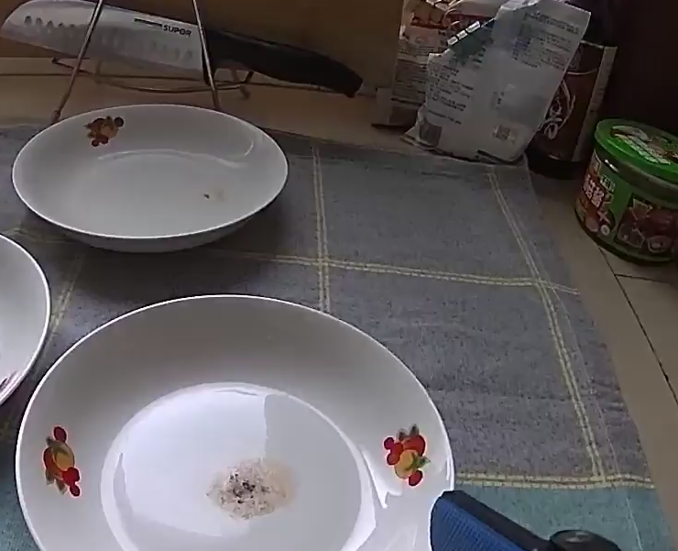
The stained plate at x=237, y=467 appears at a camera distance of 29 cm.
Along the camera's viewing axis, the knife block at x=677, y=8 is 49 cm out.
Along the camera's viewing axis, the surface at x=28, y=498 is 23 cm out.
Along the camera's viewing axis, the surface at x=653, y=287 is 48 cm out.
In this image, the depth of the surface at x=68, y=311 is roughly 35 cm.
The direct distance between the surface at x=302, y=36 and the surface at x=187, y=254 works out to 22 cm.
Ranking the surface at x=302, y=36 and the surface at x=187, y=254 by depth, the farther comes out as the surface at x=302, y=36.
